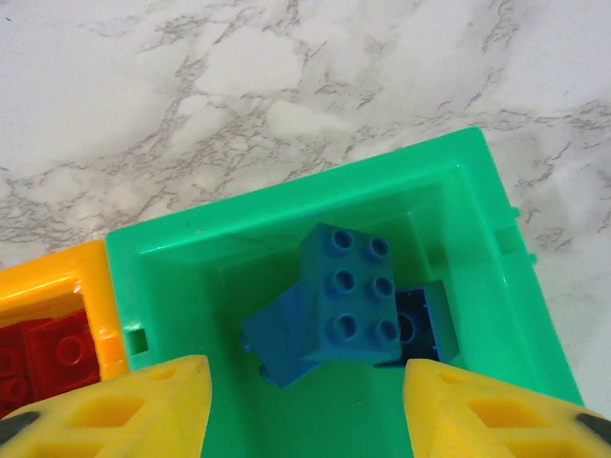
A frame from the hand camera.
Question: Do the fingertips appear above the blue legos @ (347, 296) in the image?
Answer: No.

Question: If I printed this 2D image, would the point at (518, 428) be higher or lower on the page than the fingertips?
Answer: Lower.

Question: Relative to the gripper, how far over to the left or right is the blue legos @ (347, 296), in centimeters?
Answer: Right 1.4 centimeters.

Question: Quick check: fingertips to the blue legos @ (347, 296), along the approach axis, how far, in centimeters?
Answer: 4.2 centimeters.

